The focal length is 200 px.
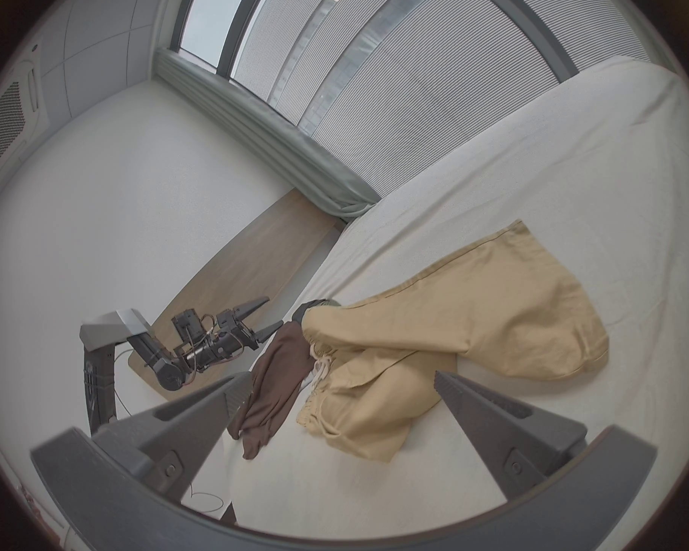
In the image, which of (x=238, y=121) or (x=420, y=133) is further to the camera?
(x=238, y=121)

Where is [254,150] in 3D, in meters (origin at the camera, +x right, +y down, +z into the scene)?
(-0.631, -0.878, 1.157)

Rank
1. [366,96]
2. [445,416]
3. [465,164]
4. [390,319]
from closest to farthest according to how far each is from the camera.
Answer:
[445,416] → [390,319] → [465,164] → [366,96]

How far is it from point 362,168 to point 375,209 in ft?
1.03

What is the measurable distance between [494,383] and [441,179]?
2.234 feet

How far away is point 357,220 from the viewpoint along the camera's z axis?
123.0cm

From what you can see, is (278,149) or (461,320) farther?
(278,149)

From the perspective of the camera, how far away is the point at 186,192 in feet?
2.94

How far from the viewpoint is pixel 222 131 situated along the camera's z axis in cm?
112.6

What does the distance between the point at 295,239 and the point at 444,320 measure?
43.62 inches

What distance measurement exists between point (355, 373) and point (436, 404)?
0.10 metres

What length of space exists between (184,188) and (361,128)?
1111 millimetres

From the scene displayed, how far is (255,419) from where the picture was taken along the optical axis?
1.256 ft

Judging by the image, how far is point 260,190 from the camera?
116.6cm

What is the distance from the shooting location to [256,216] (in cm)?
109.7

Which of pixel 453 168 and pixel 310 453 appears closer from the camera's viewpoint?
pixel 310 453

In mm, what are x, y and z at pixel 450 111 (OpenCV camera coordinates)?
(542, -833, 731)

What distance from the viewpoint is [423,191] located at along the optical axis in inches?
26.20

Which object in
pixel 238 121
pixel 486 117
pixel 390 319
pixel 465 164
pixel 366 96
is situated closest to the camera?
pixel 390 319

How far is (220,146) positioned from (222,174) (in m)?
0.28

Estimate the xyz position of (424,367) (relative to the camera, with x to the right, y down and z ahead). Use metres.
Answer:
(0.080, 0.091, 0.174)

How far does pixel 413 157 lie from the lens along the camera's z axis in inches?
39.15

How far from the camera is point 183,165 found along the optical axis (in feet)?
3.00
